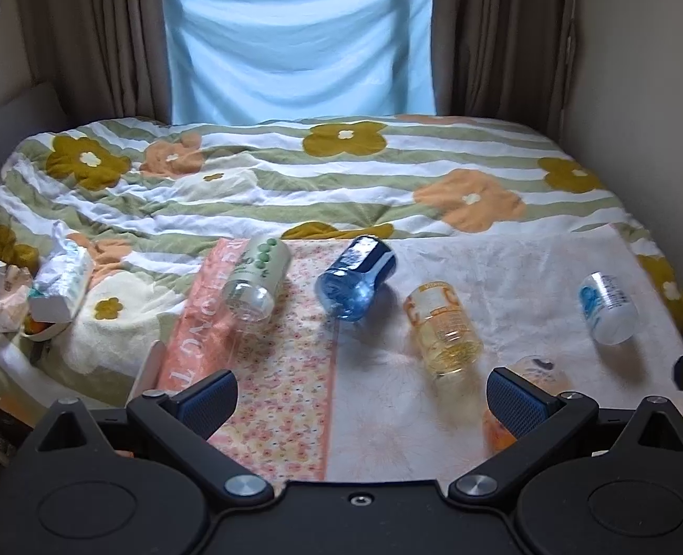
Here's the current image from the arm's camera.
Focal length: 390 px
| the flowered quilt seen at (286, 187) z distance from camera | 39.8 inches |
| the blue cup seen at (356, 277) z distance from camera | 15.8 inches |
| the blue cloth seen at (301, 45) z distance from camera | 54.4 inches |
| the tissue pack seen at (62, 281) z distance from camera | 24.8 inches |
| the yellow cup seen at (443, 329) z distance from camera | 13.9 inches |
| point (190, 2) z distance from camera | 47.6 inches |
| the white cup seen at (607, 306) camera range | 14.1 inches |
| the green-dotted cup seen at (257, 276) or point (385, 418) farther away | The green-dotted cup seen at (257, 276) |
